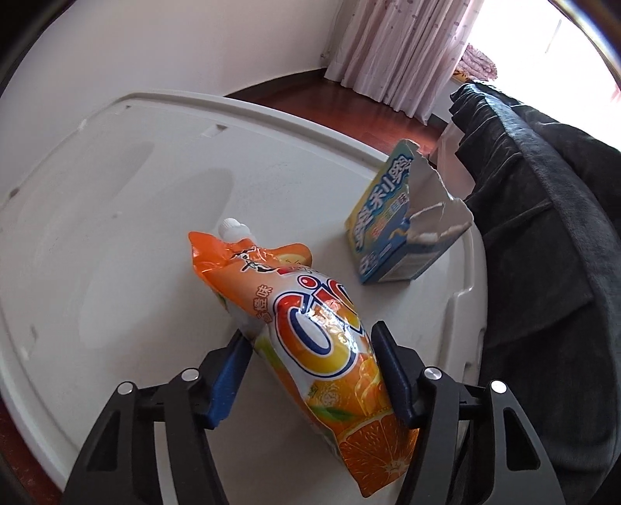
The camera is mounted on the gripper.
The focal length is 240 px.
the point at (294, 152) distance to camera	22.5 centimeters
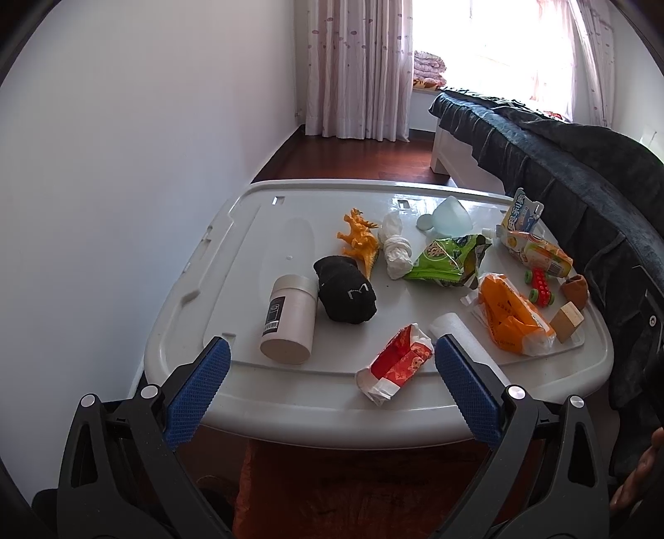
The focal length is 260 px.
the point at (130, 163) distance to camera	39.5 centimeters
